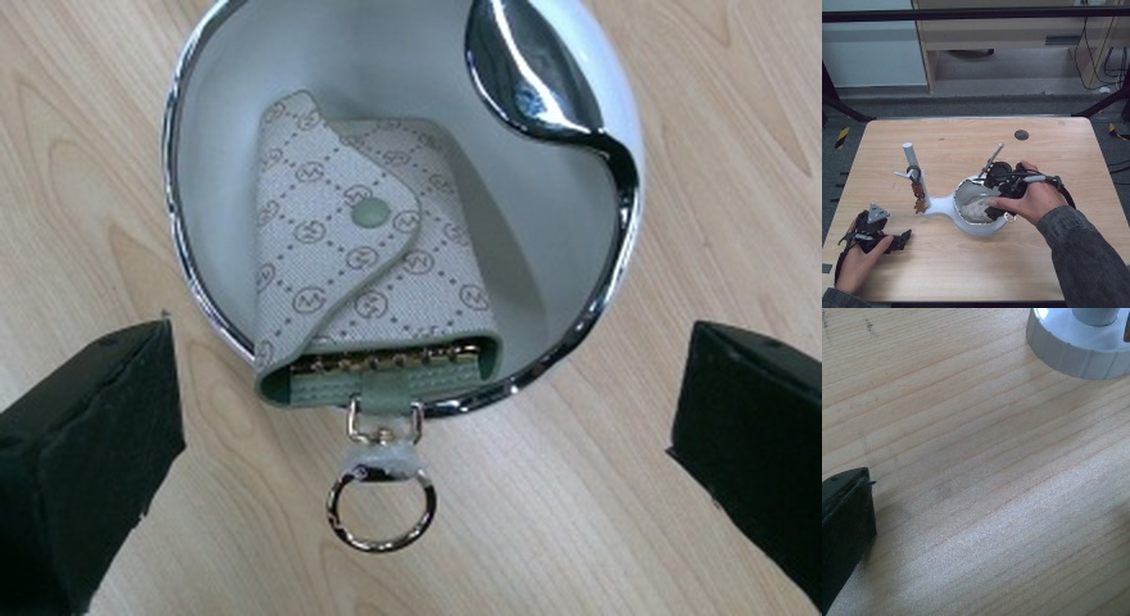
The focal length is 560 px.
is the point at (751, 258) nearer to camera compared to the point at (592, 252)
Yes or no? -> No
Which of the point at (548, 222) or the point at (582, 105) is the shorter distance from the camera? -> The point at (582, 105)
Along the viewing direction, how far away is the white dish located at (222, 78)? Measure in inches. -> Approx. 6.4 inches
Depth to the key pouch located at (371, 262), please. Measure in inches. -> Approx. 5.7 inches
Checking: how far is the point at (312, 262) from my camera right now? Measure in inches. -> Approx. 5.7 inches
distance from camera to the point at (653, 404)? Measure in inches. -> Approx. 9.9 inches
Compute the norm of the vector from the point at (751, 258) to the key pouch located at (371, 262). Measure in inches. -> Approx. 8.0 inches
What is the Euclidean distance between the point at (592, 252) and the white dish located at (222, 78)? Measure in inches. -> Approx. 4.6 inches
